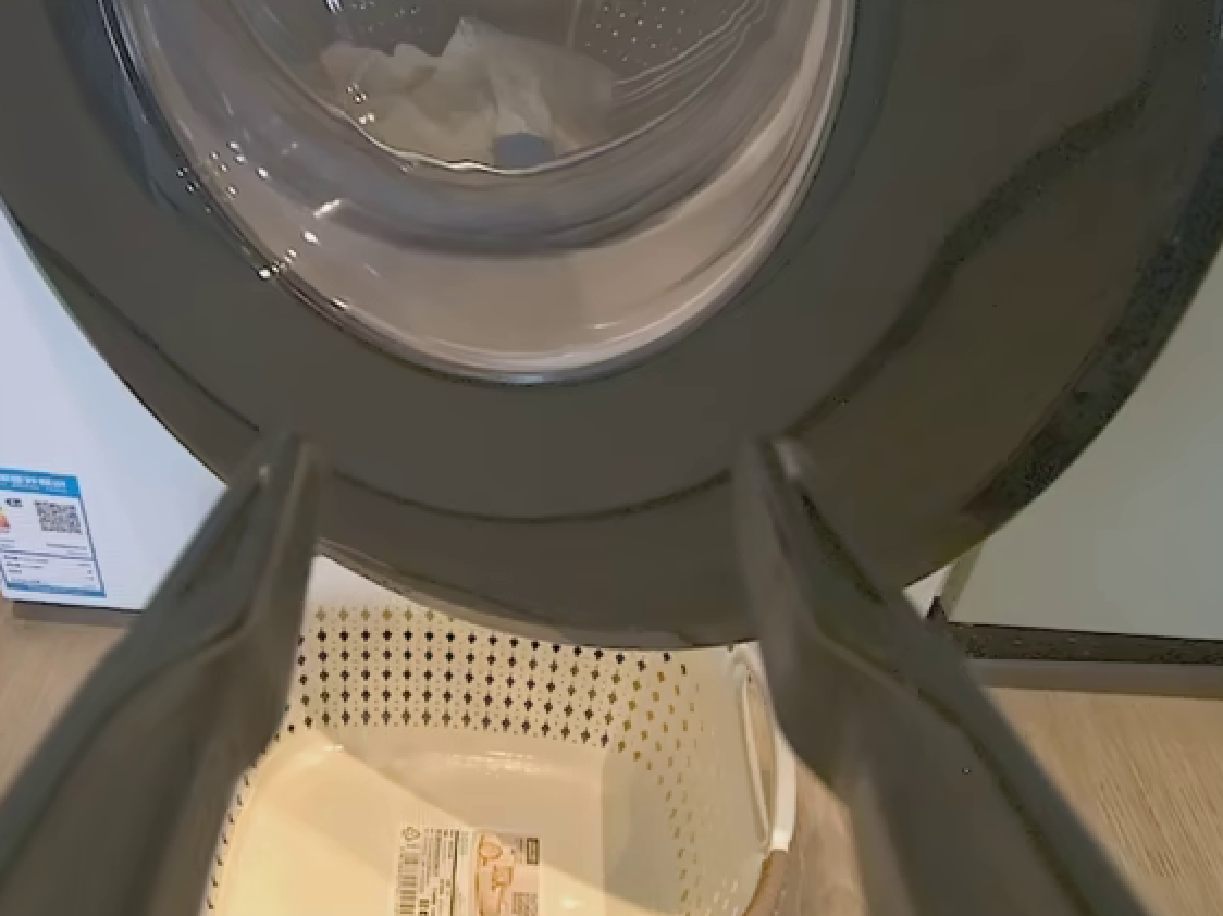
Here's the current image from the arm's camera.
Measure longest side of the clothes.
Roughly 13.1 cm
Tell me the width of the clothes in the real world.
Roughly 6.9 cm
